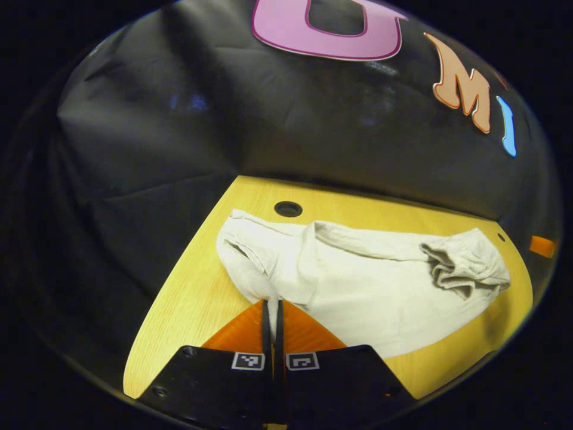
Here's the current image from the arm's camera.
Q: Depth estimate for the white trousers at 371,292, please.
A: about 0.203m
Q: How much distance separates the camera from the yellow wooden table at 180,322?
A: about 0.148m
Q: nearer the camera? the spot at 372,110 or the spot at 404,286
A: the spot at 404,286
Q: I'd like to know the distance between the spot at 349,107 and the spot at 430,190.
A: about 0.335m
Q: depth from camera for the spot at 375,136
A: about 0.332m
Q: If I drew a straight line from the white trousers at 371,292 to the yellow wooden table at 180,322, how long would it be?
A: about 0.225m
